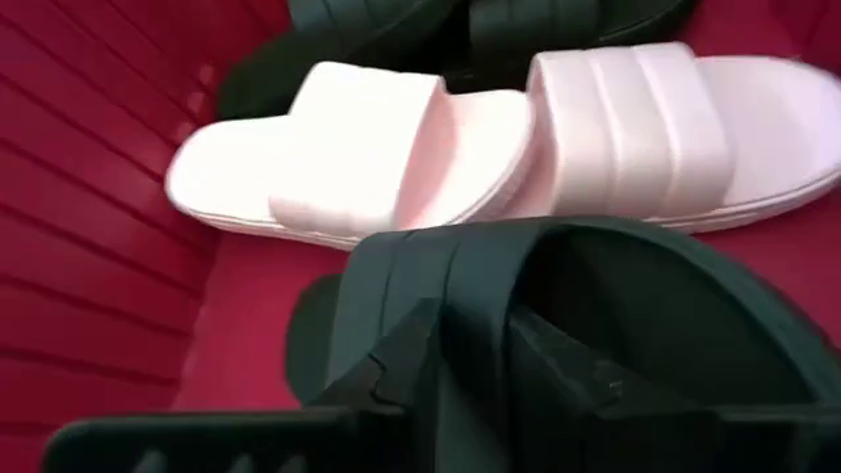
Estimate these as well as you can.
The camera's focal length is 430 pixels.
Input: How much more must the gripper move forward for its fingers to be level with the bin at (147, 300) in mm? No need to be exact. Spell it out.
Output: one hundred thirty-eight millimetres
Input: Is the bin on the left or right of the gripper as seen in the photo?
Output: left
